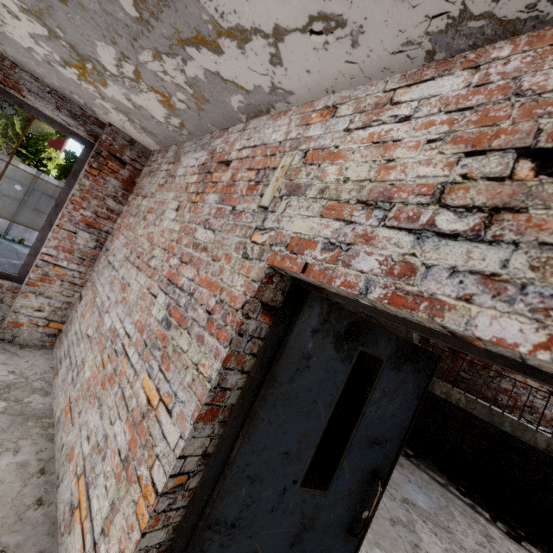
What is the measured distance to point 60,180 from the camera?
62.2ft

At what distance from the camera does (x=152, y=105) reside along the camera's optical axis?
2658 millimetres

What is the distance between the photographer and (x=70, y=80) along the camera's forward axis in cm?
297

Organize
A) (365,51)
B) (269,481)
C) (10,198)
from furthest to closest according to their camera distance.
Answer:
(10,198) > (269,481) > (365,51)

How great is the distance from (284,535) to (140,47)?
10.7 ft

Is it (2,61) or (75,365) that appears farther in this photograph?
(2,61)

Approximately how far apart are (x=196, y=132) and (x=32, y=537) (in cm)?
338

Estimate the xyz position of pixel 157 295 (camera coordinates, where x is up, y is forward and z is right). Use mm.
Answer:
(-150, 2135, -917)

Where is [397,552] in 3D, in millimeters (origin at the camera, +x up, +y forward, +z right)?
(-3136, 3141, 1379)

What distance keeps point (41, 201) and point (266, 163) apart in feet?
59.5

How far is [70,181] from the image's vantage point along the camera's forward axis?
3.85 m

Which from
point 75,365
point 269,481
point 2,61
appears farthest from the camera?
point 2,61

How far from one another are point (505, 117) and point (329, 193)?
0.63 m

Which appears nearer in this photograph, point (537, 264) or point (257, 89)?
point (537, 264)

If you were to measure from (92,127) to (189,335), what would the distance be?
377cm

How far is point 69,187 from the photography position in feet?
12.7

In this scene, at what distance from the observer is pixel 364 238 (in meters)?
1.05

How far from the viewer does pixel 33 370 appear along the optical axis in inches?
131

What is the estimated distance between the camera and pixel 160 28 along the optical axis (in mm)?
1635

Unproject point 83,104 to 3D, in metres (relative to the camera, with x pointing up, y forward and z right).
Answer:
(2.18, 3.49, -2.44)

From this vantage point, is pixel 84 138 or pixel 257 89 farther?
pixel 84 138

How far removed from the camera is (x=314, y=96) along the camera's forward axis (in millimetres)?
1596

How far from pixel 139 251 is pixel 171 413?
6.11 ft
